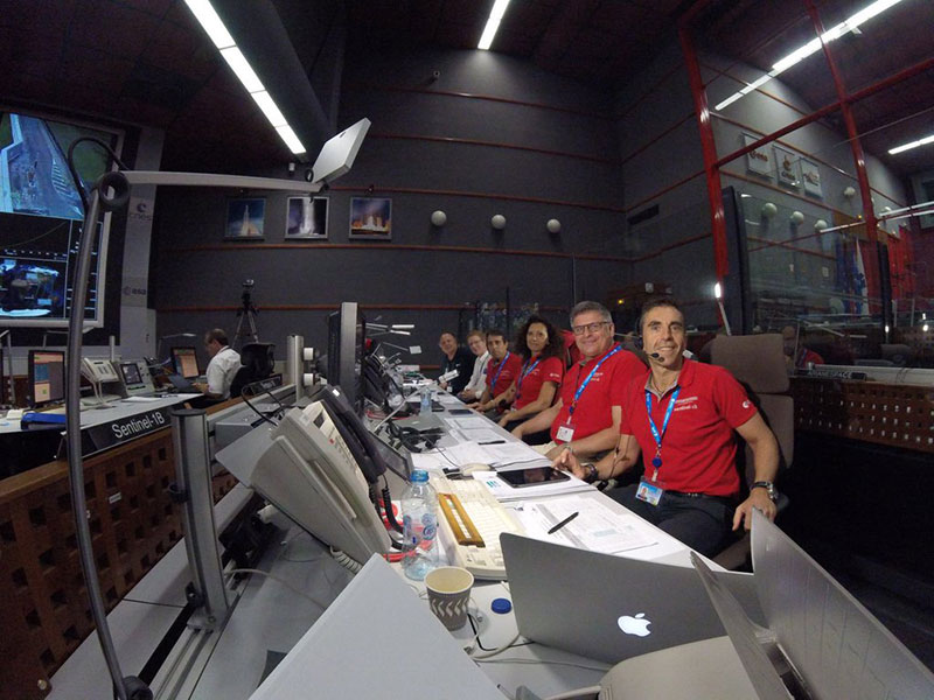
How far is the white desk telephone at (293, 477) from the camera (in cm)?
73.8
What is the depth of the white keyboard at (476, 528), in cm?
102.8
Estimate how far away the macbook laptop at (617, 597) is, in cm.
61.0
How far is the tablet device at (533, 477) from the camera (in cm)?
145.7
